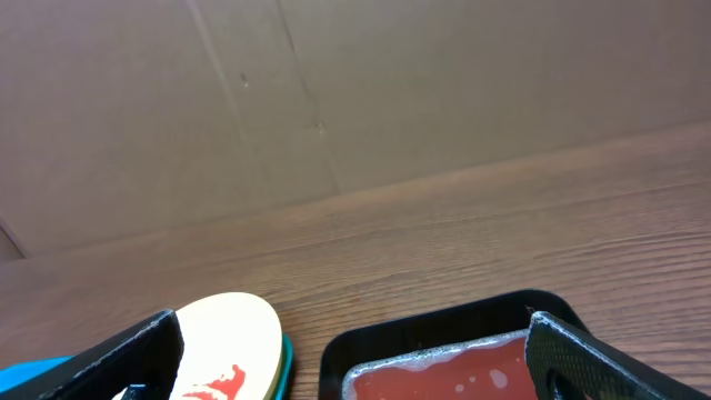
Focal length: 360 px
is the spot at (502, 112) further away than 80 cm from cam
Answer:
Nope.
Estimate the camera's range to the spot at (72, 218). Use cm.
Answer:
Roughly 78.6 cm from the viewpoint.
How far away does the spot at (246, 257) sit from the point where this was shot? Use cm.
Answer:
That's 55.5 cm.
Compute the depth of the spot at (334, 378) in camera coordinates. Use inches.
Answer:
11.1 in, roughly.
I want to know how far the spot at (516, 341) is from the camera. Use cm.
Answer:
About 28.1 cm from the camera.
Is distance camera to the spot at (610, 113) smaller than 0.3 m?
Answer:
Nope.
